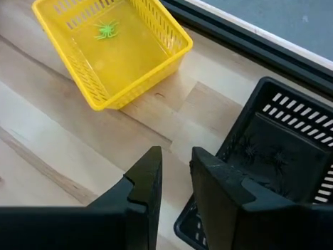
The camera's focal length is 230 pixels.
Q1. How far are the fingers' ends from the black bin at (x=289, y=157)?
A1. 17.3 cm

